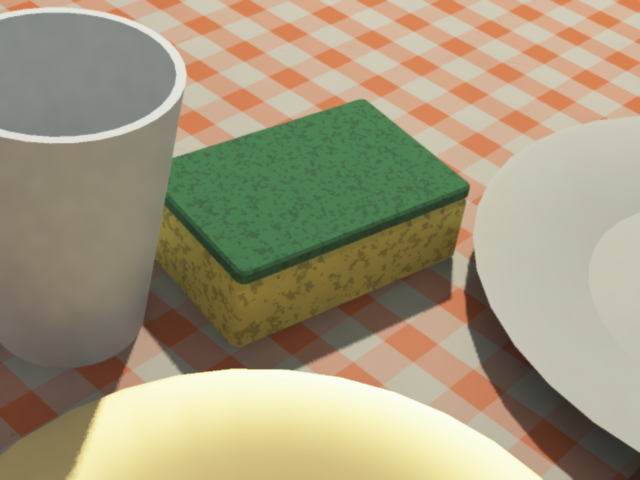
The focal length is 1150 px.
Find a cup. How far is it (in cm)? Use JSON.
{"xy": [83, 184], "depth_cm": 32.7}
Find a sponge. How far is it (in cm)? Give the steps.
Position in the image: (305, 218)
Endpoints: (165, 270), (434, 155)
Apparent size = sqrt((434 - 165)^2 + (270 - 155)^2) = 293 px
Actual size ≈ 11.1 cm
Distance from the camera = focal length * actual size / apparent size = 1150 * 11.1 / 293 = 43.6 cm
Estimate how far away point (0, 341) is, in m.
0.390
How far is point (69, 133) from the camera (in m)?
0.391
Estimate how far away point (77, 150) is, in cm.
31.7
